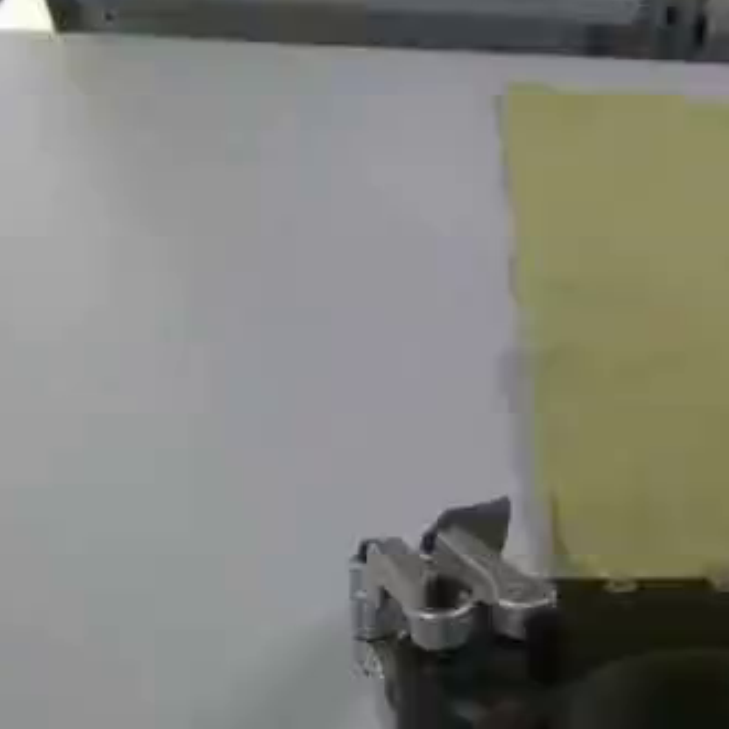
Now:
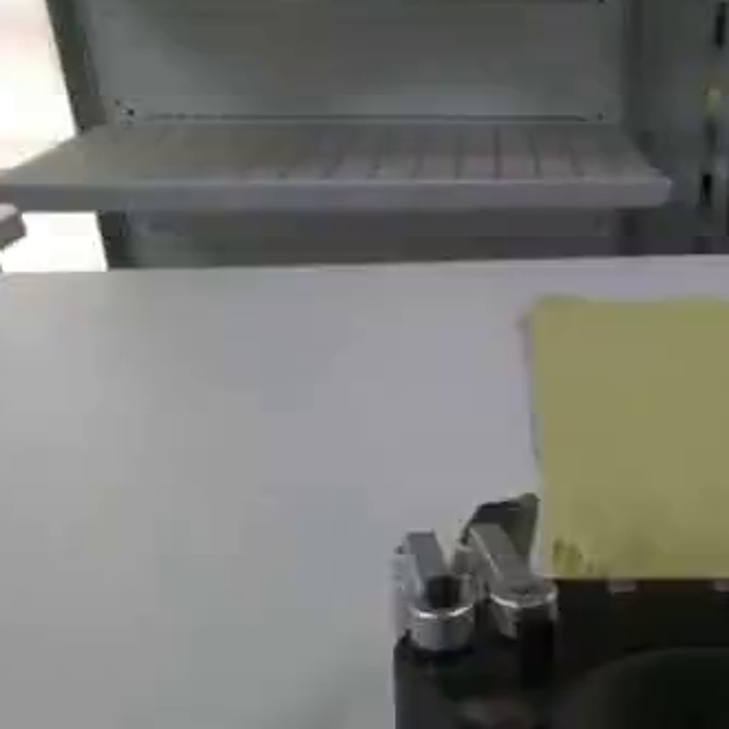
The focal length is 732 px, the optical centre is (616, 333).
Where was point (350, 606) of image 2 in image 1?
[367, 287]
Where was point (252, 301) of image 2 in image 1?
[250, 71]
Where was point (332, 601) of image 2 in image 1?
[353, 283]
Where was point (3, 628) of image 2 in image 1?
[105, 285]
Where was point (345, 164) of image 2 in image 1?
out of view
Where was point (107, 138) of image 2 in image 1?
out of view
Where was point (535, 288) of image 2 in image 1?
[508, 77]
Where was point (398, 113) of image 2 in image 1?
out of view
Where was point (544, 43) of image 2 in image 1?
out of view
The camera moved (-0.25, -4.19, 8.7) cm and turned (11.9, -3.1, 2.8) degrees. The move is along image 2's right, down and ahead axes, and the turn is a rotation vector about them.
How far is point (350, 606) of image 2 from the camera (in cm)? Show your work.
Match in image 1: (367, 287)
Lens distortion: small
Without the rotation = (367, 287) rotated by (-11.9, 3.1, -2.8) degrees = (410, 451)
Parallax in y = 451 - 606 = -155 px
Pixels from centre = 451 - 333 = 118 px
Depth = (focal length × move down - pixels from centre × move ahead) / parallax = (732 × (-4.19) - 118 × 8.7) / (-155) = (-3067.08 - 1026.6) / (-155) = -4093.68 / (-155) = 26.4 cm
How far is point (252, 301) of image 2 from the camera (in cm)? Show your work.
Match in image 1: (250, 71)
Lens distortion: small
Without the rotation = (250, 71) rotated by (-11.9, 3.1, -2.8) degrees = (306, 253)
Parallax in x = 306 - 252 = 54 px
Pixels from centre = 306 - 616 = -310 px
Depth = (focal length × move right - pixels from centre × move ahead) / parallax = (732 × (-0.25) - (-310) × 8.7) / 54 = (-183 - (-2697)) / 54 = 2514 / 54 = 46.6 cm
